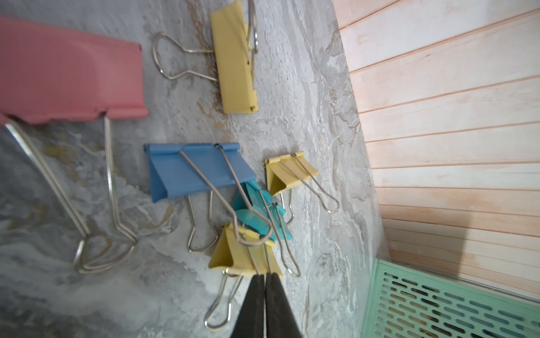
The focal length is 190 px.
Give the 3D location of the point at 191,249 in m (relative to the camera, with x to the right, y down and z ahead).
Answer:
(-0.040, 0.039, 0.103)

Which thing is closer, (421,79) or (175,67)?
(175,67)

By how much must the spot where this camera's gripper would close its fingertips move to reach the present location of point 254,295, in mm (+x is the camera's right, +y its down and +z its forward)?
(-4, -4, -19)

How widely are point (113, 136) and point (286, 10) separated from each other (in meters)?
0.162

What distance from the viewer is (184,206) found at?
0.328ft

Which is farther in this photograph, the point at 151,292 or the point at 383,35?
the point at 383,35

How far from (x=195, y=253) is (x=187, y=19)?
0.381 feet

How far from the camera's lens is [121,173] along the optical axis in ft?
0.260

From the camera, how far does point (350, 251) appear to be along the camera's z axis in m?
0.300

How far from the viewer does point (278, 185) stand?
0.141 m

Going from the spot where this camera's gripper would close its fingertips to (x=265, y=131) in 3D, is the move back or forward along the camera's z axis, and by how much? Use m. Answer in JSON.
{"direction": "forward", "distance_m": 0.049}

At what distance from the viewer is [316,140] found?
205 mm

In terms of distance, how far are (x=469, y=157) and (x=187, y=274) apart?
470 mm

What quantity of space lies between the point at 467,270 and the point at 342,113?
662mm

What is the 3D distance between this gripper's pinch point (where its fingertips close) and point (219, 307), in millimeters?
46

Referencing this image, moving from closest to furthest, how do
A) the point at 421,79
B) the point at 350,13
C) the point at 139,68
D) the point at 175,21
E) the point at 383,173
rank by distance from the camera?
the point at 139,68 → the point at 175,21 → the point at 350,13 → the point at 421,79 → the point at 383,173

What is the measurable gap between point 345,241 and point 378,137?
21.5 centimetres

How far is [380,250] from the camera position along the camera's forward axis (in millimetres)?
474

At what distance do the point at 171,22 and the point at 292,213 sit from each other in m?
0.149

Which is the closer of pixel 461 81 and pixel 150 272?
pixel 150 272

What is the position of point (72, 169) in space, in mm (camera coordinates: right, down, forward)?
(-70, -1, 69)

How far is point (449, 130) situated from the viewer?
315 mm

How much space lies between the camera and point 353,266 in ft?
1.032

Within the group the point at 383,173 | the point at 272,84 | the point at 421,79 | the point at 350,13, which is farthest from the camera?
the point at 383,173

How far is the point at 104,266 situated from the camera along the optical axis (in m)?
0.076

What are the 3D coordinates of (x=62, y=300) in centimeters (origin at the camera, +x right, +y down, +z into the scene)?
(-7.3, 4.3, 6.8)

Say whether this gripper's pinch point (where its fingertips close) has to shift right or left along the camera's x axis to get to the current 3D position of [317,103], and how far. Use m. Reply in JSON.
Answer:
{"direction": "right", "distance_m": 0.056}
